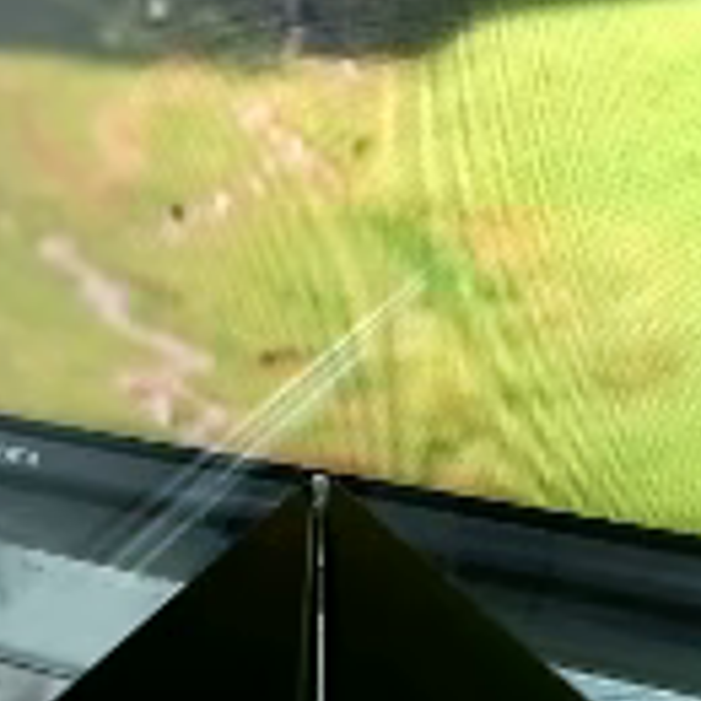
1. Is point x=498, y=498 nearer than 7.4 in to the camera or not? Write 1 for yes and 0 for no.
0
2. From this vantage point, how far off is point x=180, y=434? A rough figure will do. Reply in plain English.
14 in or so.
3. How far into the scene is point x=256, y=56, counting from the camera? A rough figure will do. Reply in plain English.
Point x=256, y=56 sits about 12 in away.
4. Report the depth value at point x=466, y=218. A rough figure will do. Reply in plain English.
12 in or so.
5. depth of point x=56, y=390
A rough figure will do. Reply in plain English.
I'd estimate 15 in.
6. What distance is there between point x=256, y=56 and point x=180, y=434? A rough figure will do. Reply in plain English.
Estimated: 4 in.
